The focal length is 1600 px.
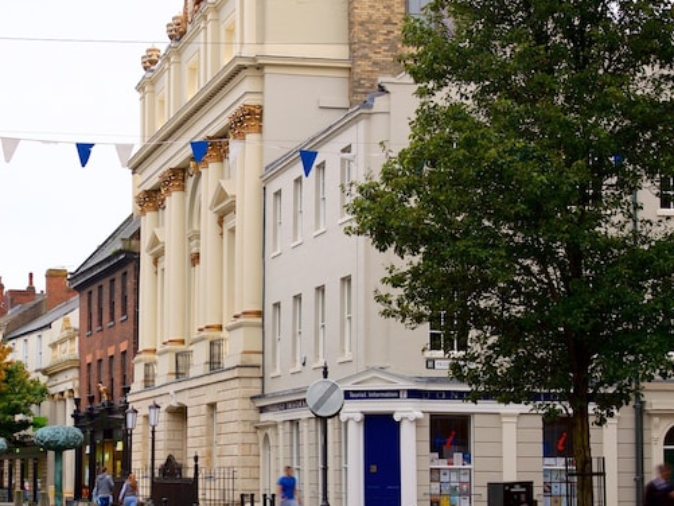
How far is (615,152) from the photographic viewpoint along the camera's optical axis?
63.7 ft

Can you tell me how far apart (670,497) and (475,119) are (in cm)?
770

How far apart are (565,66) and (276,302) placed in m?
30.3

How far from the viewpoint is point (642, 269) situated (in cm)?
1915

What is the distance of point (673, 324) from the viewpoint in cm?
1898

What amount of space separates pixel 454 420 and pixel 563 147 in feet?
74.6

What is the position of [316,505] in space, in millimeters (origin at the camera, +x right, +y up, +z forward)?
(-552, -6959, 44182)

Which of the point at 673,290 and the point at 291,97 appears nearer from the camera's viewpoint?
the point at 673,290

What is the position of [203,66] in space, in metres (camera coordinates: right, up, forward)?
(-4.66, 6.52, 56.19)

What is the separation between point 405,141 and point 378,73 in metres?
10.3

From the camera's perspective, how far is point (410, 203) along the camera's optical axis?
2266cm

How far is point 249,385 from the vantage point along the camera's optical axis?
50398 millimetres

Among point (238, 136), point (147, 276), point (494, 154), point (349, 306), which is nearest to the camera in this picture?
point (494, 154)

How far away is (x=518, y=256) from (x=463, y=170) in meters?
1.34

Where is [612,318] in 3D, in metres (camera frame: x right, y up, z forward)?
(3.24, -0.77, 19.22)

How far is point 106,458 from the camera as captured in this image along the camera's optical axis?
6963 cm

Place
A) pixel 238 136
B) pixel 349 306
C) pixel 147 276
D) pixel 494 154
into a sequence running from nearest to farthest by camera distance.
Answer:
1. pixel 494 154
2. pixel 349 306
3. pixel 238 136
4. pixel 147 276

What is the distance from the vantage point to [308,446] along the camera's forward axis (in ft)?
146

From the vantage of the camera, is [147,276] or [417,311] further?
[147,276]

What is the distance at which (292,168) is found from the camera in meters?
47.6

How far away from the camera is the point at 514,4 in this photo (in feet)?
64.9

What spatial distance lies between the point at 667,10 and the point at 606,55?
90cm

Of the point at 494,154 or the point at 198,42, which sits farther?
the point at 198,42
